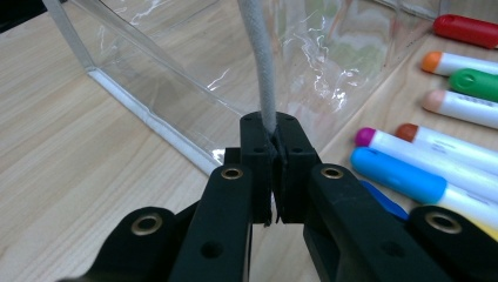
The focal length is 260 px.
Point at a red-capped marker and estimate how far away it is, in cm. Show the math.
Location: (475, 32)
Endpoints: (463, 42), (469, 18)
Span in pixels = √((469 - 463)² + (42 - 18)²) = 25 px
Actual span ≈ 1.9 cm
Depth = focal length × actual span / span in pixels = 260 × 1.9 / 25 = 19.8 cm
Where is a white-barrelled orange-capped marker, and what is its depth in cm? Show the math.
Location: (471, 108)
Endpoints: (459, 117), (465, 95)
Span in pixels = √((465 - 459)² + (117 - 95)²) = 23 px
Actual span ≈ 1.5 cm
Depth = focal length × actual span / span in pixels = 260 × 1.5 / 23 = 17.0 cm
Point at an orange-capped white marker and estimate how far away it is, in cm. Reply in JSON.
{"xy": [442, 62], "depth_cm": 18.6}
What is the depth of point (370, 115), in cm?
17.7
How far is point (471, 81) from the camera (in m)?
0.172
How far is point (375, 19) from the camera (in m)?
0.241
